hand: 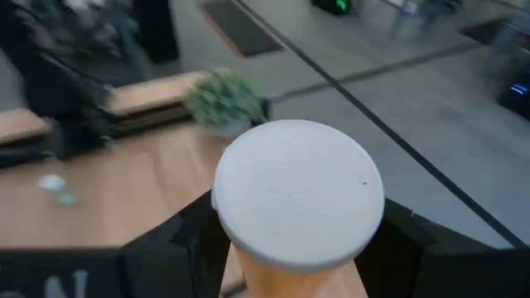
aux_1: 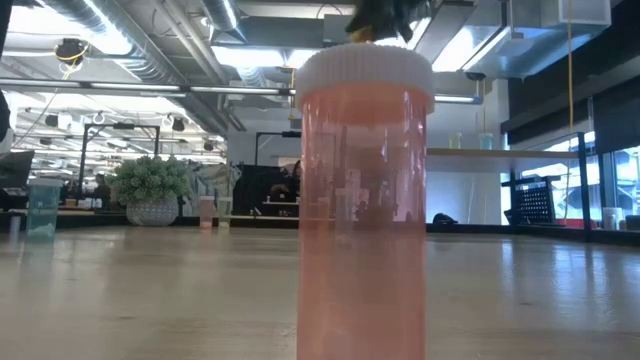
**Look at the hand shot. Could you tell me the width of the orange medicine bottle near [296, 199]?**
Best guess: 0.05 meters.

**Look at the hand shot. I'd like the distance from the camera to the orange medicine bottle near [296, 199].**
Maybe 0.08 meters.

